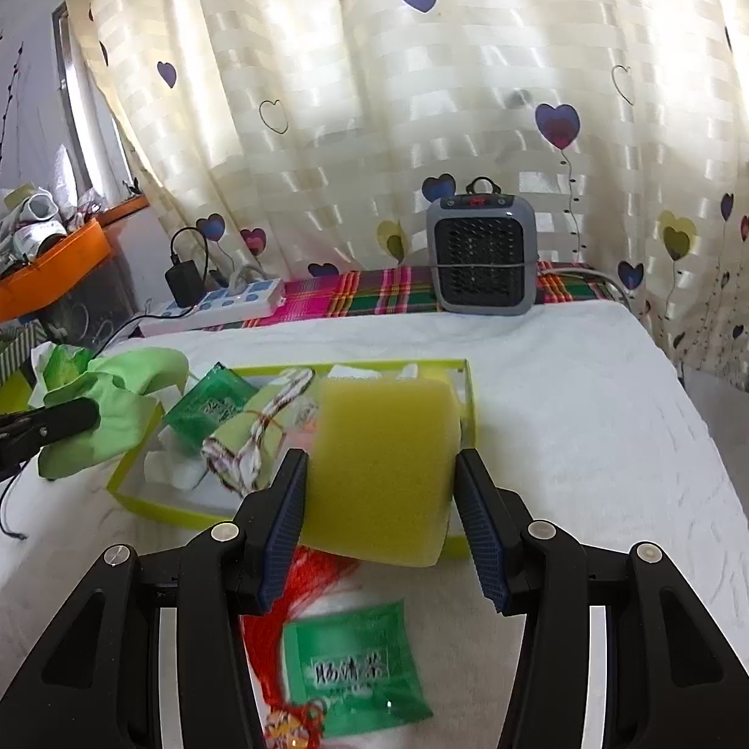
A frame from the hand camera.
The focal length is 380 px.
**Question:** Which lies at the greater depth: the white plush cover @ (587, 418) or the small grey heater @ (481, 236)?
**Answer:** the small grey heater

**Question:** Looking at the picture, what's the actual width of the yellow sponge @ (386, 446)?
**Answer:** 4.1 cm

**Question:** Given the yellow sponge @ (386, 446) and the green packet @ (222, 393), return the one farther from the camera.
**Answer:** the green packet

